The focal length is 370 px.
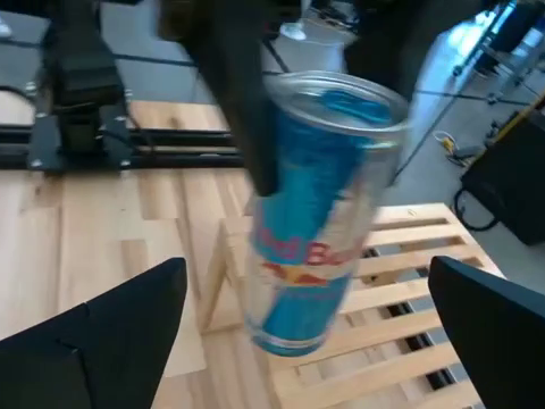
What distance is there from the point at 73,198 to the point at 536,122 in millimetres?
2327

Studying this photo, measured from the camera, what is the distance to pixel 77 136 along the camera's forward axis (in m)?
0.49

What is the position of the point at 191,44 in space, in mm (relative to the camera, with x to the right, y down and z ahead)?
(-29, -56, 130)

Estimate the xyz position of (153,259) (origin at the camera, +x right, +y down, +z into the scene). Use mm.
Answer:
(-144, 67, 448)

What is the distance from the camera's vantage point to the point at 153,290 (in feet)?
0.28

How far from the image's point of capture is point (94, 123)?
19.17 inches

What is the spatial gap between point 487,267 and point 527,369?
0.32 m

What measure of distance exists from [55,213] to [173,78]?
2.15 metres

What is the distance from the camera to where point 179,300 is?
10.0 cm

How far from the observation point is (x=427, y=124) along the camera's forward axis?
9.877 feet

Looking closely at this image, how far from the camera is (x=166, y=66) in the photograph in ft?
8.20

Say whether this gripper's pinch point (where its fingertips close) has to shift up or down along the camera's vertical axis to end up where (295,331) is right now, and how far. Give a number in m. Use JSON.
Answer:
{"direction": "down", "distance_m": 0.041}

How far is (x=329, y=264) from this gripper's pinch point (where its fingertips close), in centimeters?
4.3

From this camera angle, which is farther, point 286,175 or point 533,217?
point 533,217

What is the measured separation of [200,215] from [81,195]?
0.512 feet

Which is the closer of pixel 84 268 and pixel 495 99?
pixel 84 268

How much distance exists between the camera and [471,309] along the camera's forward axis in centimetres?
8.6

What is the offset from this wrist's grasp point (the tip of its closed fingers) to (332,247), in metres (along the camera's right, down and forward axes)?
(0.011, -0.003, 0.035)

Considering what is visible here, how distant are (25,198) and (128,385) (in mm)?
477

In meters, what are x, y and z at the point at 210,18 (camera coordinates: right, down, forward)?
(-0.019, -0.058, 0.115)

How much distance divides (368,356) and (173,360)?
20.2 centimetres

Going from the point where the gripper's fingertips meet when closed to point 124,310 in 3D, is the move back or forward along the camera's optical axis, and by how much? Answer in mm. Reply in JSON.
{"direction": "back", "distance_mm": 37}

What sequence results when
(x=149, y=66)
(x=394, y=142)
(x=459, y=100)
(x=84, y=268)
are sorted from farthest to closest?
(x=459, y=100) > (x=149, y=66) > (x=84, y=268) > (x=394, y=142)

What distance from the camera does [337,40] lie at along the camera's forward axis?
3.87 meters

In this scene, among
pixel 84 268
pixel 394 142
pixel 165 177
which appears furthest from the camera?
pixel 165 177

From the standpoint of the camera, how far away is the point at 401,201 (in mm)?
2156

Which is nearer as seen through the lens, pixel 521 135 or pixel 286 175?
pixel 286 175
